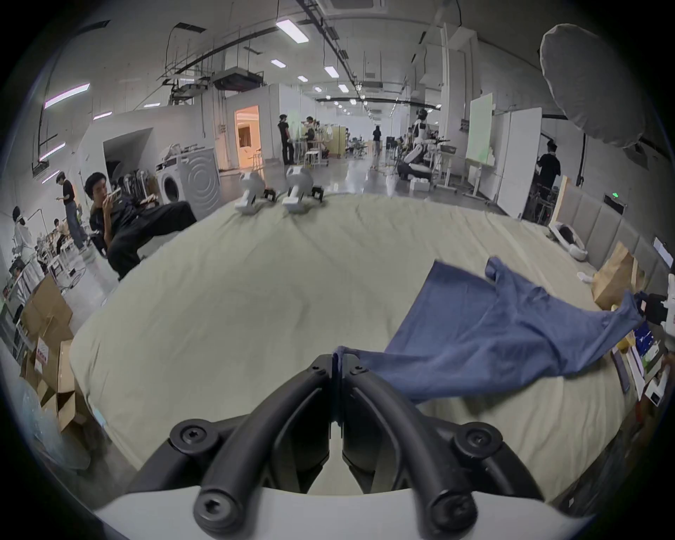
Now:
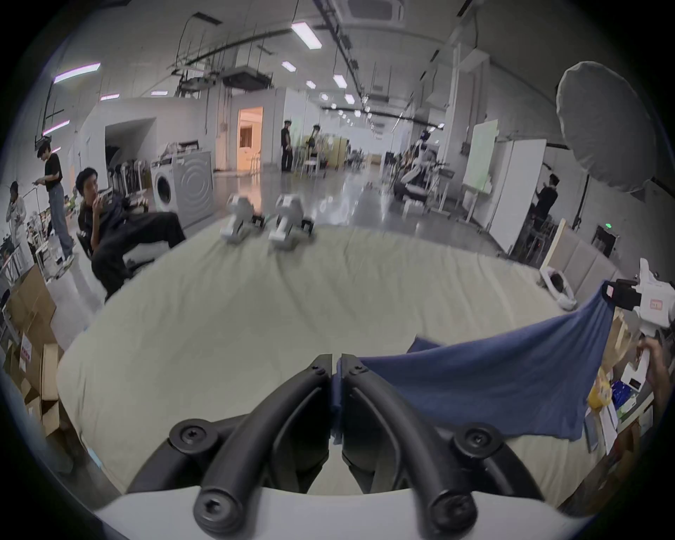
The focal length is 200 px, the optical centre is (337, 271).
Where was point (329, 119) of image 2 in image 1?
[326, 109]
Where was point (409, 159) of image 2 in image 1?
[410, 141]
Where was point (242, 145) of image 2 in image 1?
[241, 144]
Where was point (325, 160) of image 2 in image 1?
[327, 150]
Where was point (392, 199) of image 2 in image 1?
[397, 179]
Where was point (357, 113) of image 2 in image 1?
[352, 101]
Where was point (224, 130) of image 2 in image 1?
[222, 132]
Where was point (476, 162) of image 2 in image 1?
[477, 137]
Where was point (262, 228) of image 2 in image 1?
[274, 201]
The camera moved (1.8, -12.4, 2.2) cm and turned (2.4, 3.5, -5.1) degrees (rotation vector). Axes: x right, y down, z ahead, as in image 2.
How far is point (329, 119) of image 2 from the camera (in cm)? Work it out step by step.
Same point in image 1: (326, 109)
Lens distortion: too large to triangulate
Estimated depth: about 559.9 cm
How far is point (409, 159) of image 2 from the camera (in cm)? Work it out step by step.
Same point in image 1: (410, 141)
Lens distortion: too large to triangulate
Estimated depth: about 376.3 cm
